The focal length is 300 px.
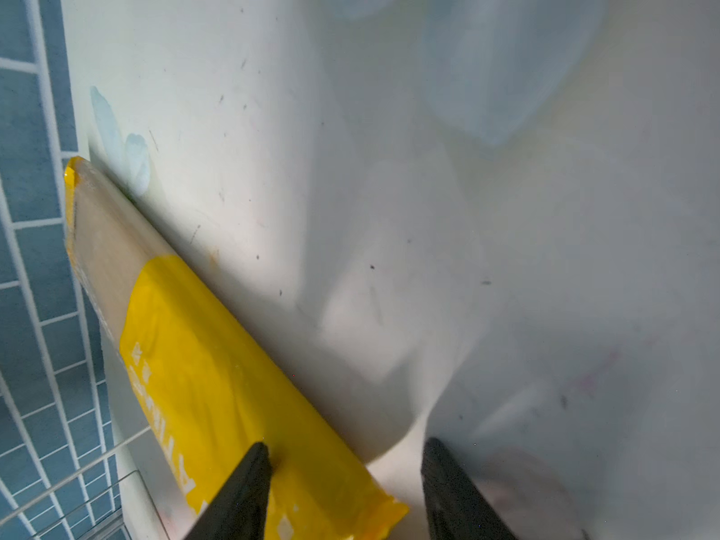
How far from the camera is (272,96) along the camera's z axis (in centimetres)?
10.1

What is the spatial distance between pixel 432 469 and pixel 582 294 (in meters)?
0.056

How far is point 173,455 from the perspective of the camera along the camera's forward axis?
12.4cm

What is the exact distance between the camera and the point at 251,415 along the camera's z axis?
4.02 inches

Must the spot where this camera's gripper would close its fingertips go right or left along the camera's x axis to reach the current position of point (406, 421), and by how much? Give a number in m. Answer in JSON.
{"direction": "right", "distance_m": 0.021}

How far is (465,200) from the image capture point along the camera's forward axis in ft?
0.246

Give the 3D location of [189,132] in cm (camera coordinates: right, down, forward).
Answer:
(-7.9, -5.9, 13.5)

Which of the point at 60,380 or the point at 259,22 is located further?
the point at 60,380

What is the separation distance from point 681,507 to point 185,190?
191 mm

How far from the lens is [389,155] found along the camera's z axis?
0.272ft

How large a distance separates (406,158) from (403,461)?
9.0 centimetres

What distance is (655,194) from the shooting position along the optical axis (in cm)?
5.7

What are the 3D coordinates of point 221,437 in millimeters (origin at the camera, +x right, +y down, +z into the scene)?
(-51, 58, 106)

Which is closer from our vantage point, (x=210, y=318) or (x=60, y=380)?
(x=210, y=318)

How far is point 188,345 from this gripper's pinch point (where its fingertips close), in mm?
74

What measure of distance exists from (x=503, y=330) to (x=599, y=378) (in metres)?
0.019

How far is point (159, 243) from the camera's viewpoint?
0.507 feet

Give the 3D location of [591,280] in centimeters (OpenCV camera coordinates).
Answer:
(4.6, 0.2, 6.4)

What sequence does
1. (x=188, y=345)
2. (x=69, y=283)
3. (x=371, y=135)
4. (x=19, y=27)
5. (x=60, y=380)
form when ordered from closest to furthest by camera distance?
(x=371, y=135) → (x=188, y=345) → (x=19, y=27) → (x=69, y=283) → (x=60, y=380)

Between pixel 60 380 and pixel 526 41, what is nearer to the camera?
pixel 526 41

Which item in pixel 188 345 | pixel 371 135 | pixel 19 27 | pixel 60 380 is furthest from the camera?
pixel 60 380

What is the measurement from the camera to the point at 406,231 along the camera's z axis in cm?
8.5

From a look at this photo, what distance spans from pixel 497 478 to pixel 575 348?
41 mm

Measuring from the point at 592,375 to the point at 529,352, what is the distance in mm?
12

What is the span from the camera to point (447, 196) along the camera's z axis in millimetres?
77

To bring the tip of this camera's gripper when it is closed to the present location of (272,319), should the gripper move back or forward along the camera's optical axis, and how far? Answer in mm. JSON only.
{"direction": "forward", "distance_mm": 35}

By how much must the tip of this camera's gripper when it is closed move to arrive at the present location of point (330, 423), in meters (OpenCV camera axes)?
(-0.006, 0.005, 0.027)
